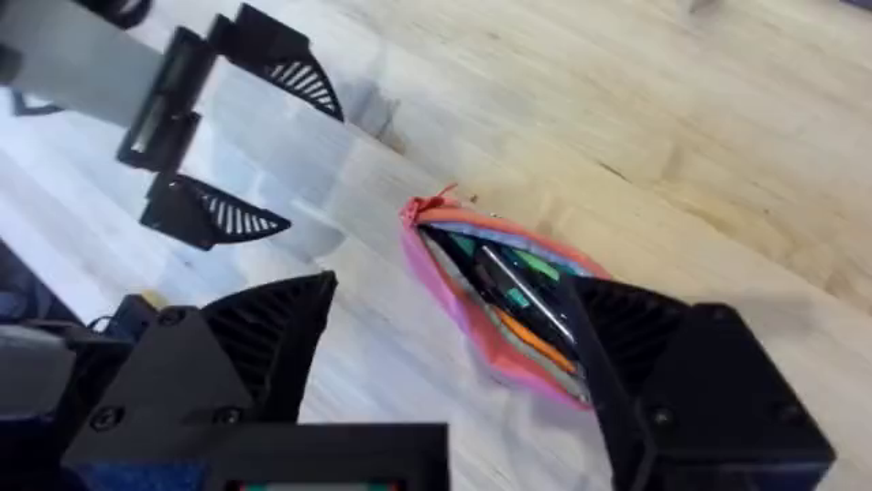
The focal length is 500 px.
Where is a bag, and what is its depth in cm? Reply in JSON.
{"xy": [450, 233], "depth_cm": 40.8}
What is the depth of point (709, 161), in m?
0.42
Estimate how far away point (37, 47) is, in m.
0.28
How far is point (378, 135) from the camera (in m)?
0.50
